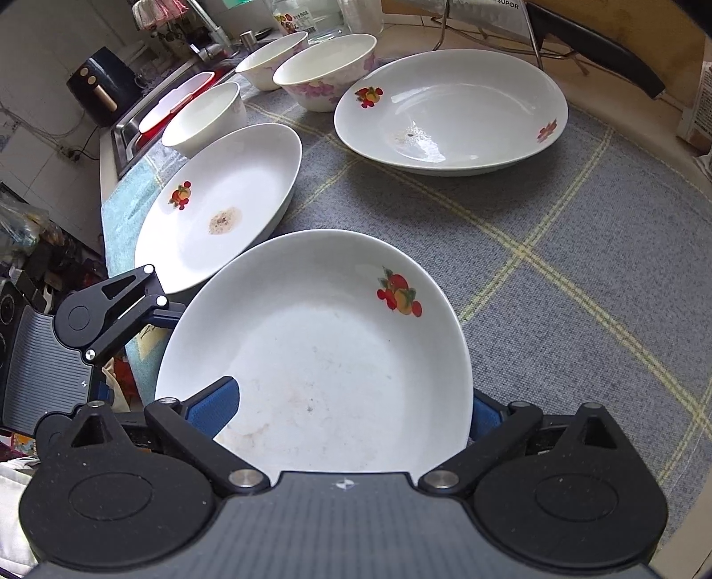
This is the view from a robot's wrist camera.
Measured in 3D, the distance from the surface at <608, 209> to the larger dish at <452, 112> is 15 centimeters.
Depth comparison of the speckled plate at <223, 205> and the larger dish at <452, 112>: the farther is the speckled plate.
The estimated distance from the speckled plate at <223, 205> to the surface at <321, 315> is 17 centimeters.
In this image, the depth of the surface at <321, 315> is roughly 18 centimeters.
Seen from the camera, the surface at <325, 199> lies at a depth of 24 centimeters.
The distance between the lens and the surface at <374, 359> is 17 centimeters.
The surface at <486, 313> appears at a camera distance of 16 centimeters.
